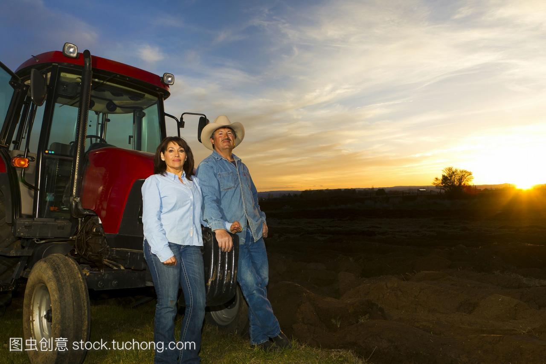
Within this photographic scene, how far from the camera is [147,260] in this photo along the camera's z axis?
321 cm

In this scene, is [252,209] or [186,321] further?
[252,209]

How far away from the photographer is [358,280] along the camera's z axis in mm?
7629

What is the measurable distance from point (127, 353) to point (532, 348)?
3.66m

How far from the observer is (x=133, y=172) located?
4.03 m

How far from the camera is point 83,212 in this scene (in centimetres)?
416

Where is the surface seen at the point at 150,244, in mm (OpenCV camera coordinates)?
(-837, 428, 3051)

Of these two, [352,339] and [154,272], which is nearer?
[154,272]

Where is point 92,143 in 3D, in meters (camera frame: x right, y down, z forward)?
(-1.91, -0.41, 4.74)

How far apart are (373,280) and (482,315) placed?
7.49ft

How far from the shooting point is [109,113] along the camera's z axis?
5000mm

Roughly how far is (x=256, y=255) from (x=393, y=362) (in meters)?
1.58

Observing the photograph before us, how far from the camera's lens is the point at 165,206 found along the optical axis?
3189mm

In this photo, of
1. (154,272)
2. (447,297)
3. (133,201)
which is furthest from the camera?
(447,297)

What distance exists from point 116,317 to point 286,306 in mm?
2183

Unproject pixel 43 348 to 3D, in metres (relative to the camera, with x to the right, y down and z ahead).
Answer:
(-1.90, 1.38, 3.70)

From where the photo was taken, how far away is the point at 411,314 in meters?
5.54

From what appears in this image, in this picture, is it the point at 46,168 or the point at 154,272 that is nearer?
the point at 154,272

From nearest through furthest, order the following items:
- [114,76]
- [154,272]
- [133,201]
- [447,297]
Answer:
[154,272]
[133,201]
[114,76]
[447,297]

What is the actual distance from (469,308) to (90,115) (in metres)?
5.11

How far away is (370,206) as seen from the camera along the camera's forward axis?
126 ft

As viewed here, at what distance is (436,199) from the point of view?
135ft

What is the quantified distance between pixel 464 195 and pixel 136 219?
44.9 m
